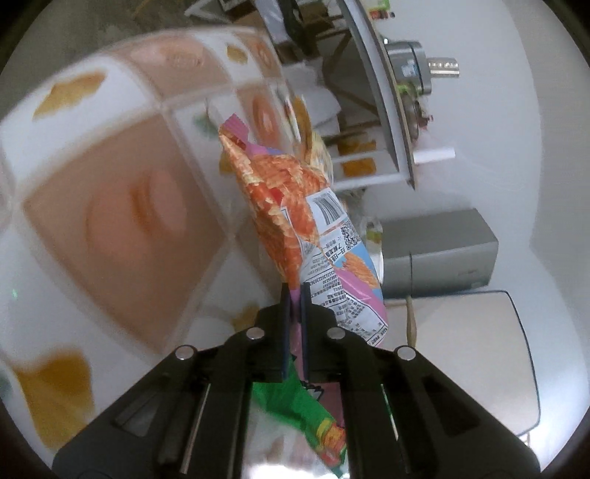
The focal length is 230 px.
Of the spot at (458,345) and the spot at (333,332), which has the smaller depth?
The spot at (333,332).
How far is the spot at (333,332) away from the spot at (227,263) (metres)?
Roughly 0.09 m.
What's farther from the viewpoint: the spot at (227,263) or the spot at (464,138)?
The spot at (464,138).
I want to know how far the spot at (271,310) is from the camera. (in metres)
Roughly 0.09 m.
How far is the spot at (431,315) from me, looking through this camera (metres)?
Roughly 1.62 m.
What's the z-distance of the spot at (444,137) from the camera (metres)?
Roughly 1.60 m.
